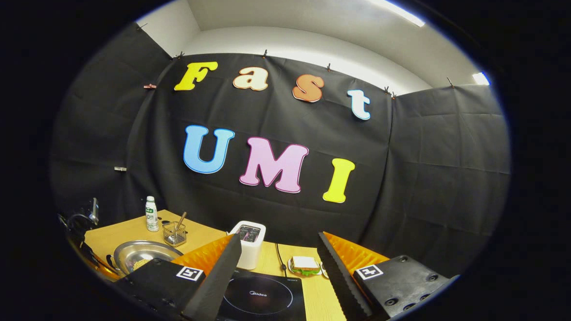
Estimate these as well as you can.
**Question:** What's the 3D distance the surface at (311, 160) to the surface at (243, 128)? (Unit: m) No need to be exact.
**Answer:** The Euclidean distance from the surface at (311, 160) to the surface at (243, 128) measures 0.46 m.

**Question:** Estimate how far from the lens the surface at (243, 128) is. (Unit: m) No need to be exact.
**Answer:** The surface at (243, 128) appears at a camera distance of 0.90 m.

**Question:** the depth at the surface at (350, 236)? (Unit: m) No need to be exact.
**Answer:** The distance between the lens and the surface at (350, 236) is 0.92 m.

